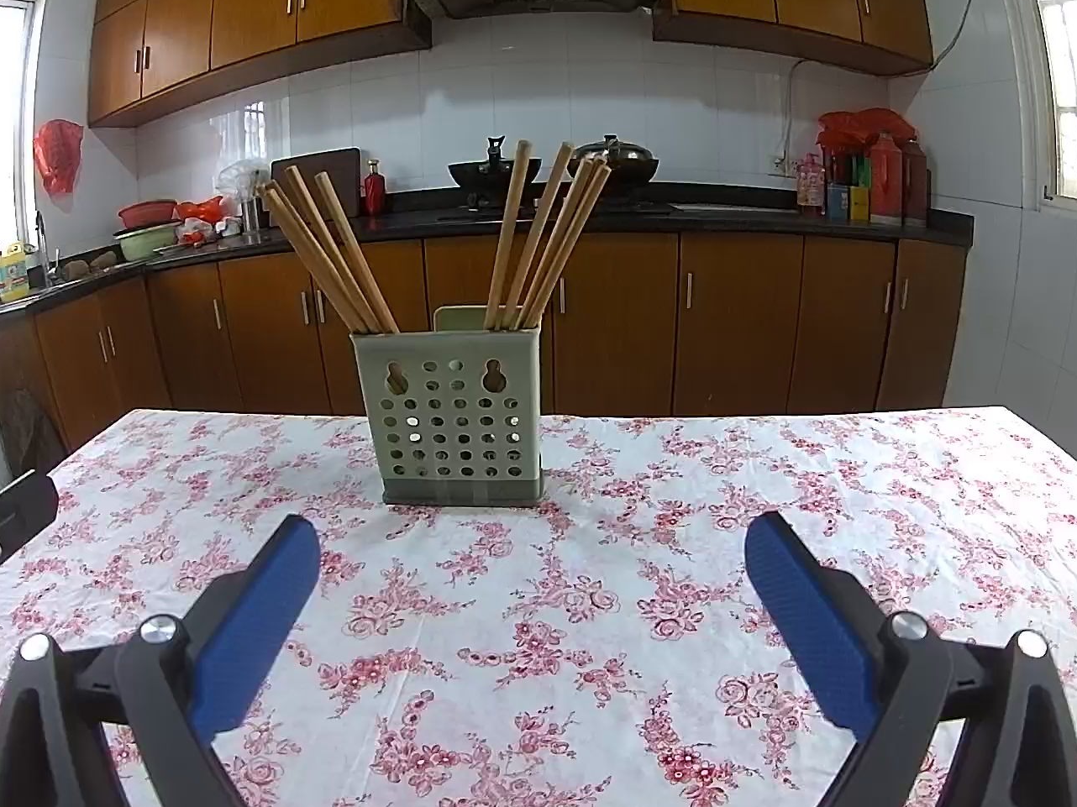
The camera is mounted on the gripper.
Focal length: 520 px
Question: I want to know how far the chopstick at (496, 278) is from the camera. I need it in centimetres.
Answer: Close to 30.9 centimetres.

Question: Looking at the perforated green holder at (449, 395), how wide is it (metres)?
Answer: Probably around 0.126 metres.

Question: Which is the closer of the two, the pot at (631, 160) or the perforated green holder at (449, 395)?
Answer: The perforated green holder is nearer the lens.

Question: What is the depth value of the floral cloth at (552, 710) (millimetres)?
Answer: I'd say 217 millimetres.

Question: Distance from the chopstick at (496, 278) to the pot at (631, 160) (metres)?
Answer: My estimate is 1.397 metres.

